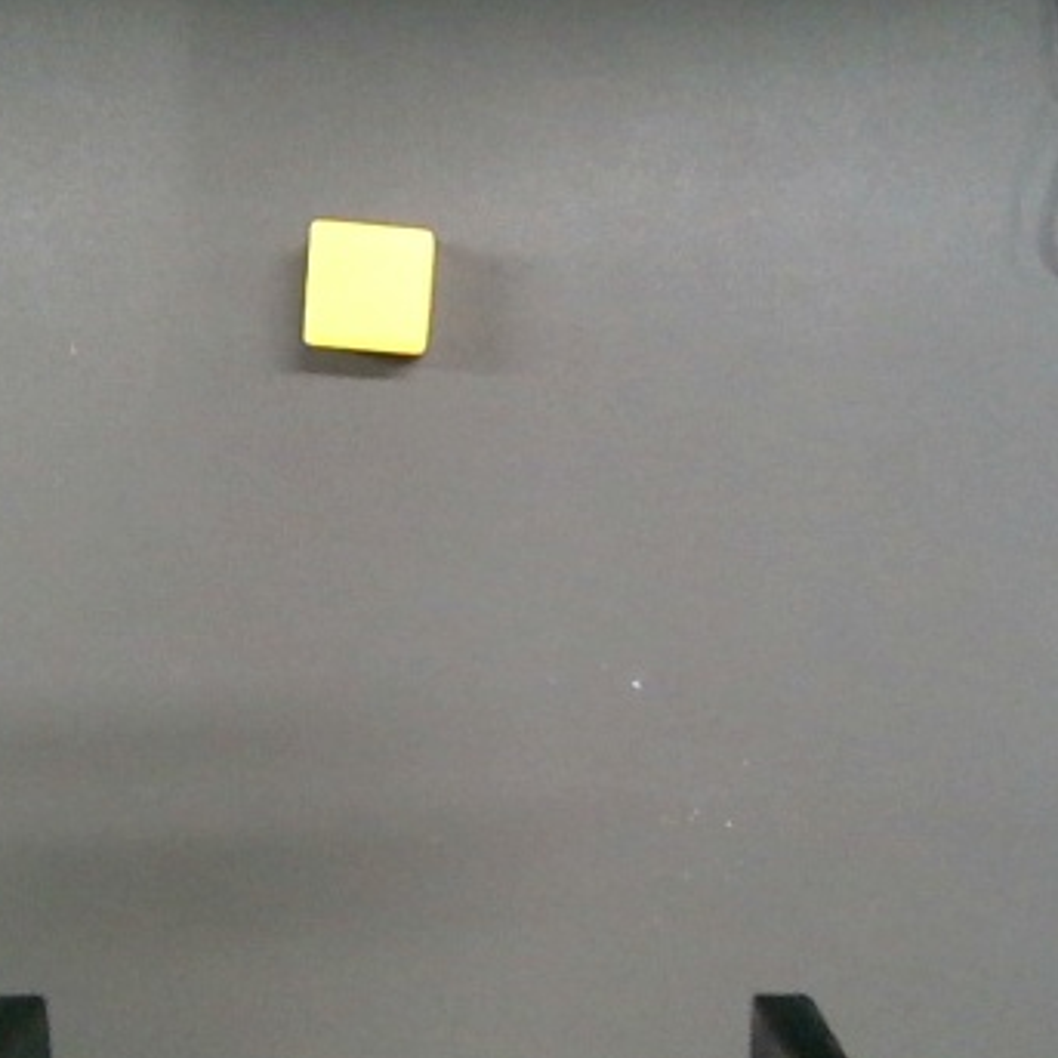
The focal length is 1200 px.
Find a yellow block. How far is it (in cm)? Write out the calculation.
Pixel: (368, 294)
Edges: (305, 283), (428, 293)
Span in the image = sqrt((428 - 305)^2 + (293 - 283)^2) = 123 px
True span ≈ 5.0 cm
Depth = focal length * true span / span in the image = 1200 * 5.0 / 123 = 48.8 cm
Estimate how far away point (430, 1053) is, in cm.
61.7
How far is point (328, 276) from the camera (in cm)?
48.7
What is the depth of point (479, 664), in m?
0.573
